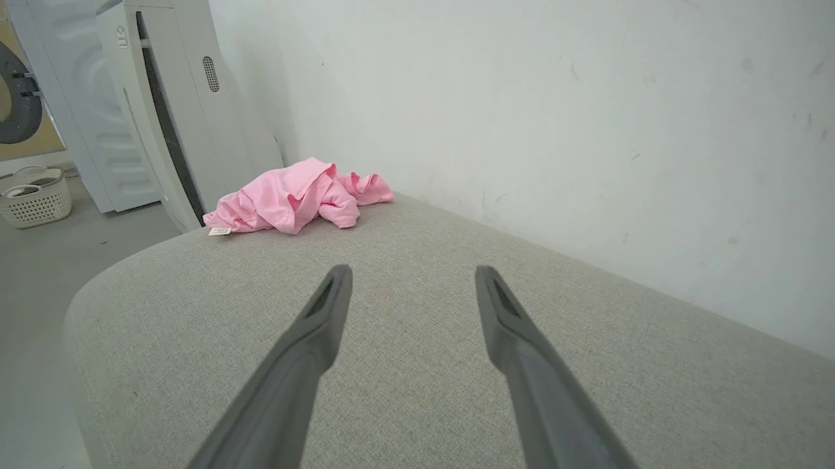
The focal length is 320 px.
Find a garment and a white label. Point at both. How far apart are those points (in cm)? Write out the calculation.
Garment: pixel (303, 191), depth ≈ 46.6 cm
White label: pixel (120, 28), depth ≈ 70.9 cm
Gap across the image ≈ 66.6 cm
Depth gap = 70.9 - 46.6 = 24.3 cm
Distance = √(gap across the image² + depth gap²) = √(66.6² + 24.3²) = 70.9 cm
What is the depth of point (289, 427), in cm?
6.4
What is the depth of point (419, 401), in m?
0.24
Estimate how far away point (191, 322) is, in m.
0.32
